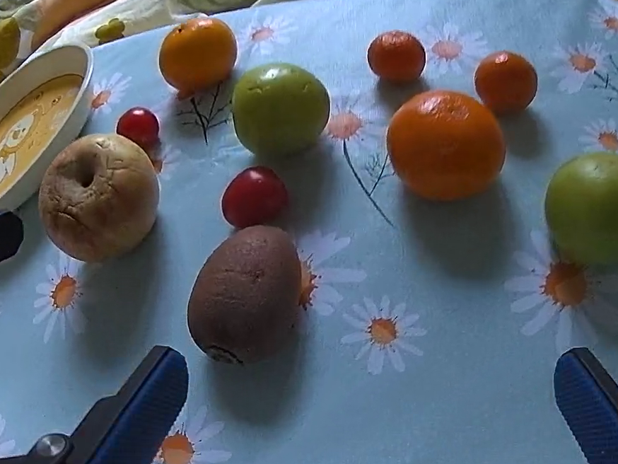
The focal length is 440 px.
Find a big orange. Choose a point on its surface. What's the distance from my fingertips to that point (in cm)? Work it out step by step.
Where the fingertips would meet: pixel (372, 349), depth ≈ 12.9 cm
Big orange: pixel (444, 136), depth ≈ 19.1 cm
Forward = object depth - fingertip depth = 19.1 - 12.9 = 6.2 cm
Right of the fingertips ≈ 3.3 cm
Down from the fingertips ≈ -7.8 cm
Total distance = √(forward² + right² + down²) = √(6.2² + 3.3² + (-7.8)²) = 10.5 cm
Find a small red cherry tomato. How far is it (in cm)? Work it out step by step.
Position in the image: (255, 197)
Opposite edges: (228, 221), (278, 177)
Span in the image = √((278 - 228)² + (221 - 177)²) = 67 px
Physical span ≈ 3.5 cm
Depth = focal length · physical span / span in the image = 440 · 3.5 / 67 = 23.0 cm
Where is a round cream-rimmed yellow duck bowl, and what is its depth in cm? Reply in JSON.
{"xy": [0, 159], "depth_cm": 29.5}
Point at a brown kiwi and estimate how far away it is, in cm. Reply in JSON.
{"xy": [247, 287], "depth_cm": 17.5}
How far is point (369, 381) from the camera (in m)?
0.184
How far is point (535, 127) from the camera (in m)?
0.243
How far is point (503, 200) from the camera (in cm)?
22.2
